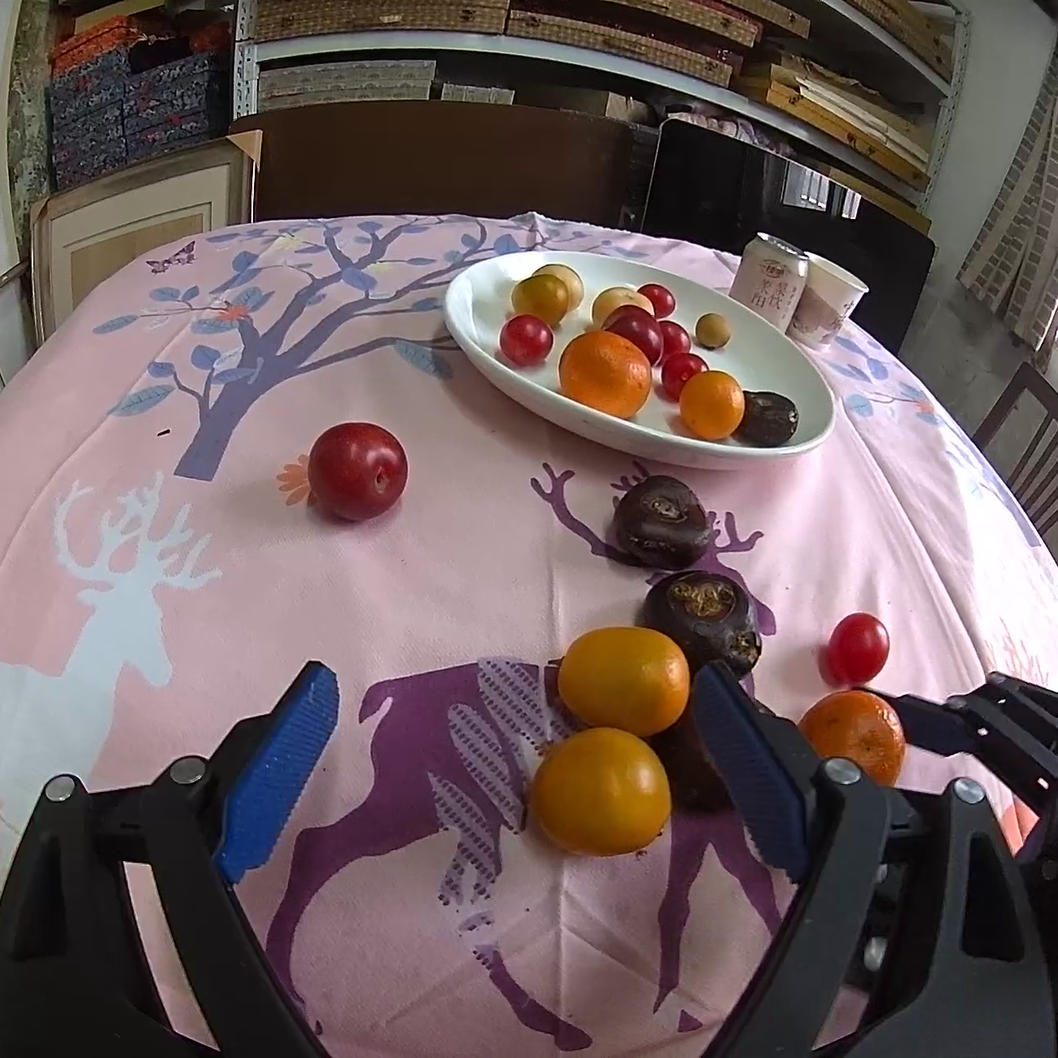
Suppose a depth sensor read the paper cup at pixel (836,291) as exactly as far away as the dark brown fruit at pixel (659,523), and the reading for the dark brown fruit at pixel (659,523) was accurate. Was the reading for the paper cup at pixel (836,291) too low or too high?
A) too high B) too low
B

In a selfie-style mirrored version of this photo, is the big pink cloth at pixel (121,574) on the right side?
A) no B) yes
B

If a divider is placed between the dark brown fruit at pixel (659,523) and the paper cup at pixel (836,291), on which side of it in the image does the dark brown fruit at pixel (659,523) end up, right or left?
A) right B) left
B

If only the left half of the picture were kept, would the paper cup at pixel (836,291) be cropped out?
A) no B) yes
B

